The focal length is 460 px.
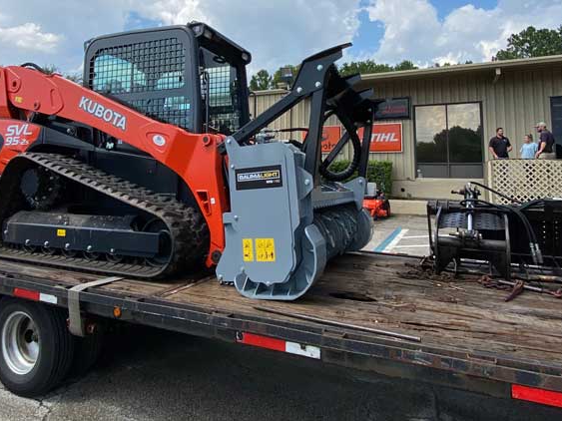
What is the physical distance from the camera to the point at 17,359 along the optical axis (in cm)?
352

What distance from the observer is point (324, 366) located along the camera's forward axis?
3981mm

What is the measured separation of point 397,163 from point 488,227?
12743 mm

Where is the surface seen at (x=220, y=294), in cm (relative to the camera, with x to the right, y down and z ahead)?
(-42, 58, 314)

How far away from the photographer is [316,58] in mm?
3110

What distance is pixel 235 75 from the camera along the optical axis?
4767 millimetres

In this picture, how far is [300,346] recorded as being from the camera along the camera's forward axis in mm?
2378

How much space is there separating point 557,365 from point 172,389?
260 centimetres

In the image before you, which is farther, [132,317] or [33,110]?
[33,110]

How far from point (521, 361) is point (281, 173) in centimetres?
168

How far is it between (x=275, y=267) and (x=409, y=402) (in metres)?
1.45

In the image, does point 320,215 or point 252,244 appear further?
point 320,215

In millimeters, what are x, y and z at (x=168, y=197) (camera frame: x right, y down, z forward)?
(-956, -114, 3857)

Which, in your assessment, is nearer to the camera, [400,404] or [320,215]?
[400,404]

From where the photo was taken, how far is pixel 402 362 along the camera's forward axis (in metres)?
2.12

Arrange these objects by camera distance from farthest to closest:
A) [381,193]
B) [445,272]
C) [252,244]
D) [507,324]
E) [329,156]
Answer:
[381,193] → [329,156] → [445,272] → [252,244] → [507,324]

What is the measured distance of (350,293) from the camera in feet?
10.7

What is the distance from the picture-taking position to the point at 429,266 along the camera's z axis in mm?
3967

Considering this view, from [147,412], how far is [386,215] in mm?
11182

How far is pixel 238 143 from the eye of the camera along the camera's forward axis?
3296mm

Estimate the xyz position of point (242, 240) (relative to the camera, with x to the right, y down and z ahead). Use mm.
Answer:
(-269, 210, 3157)

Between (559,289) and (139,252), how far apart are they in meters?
3.03

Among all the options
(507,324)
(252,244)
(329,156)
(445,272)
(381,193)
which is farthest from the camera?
(381,193)
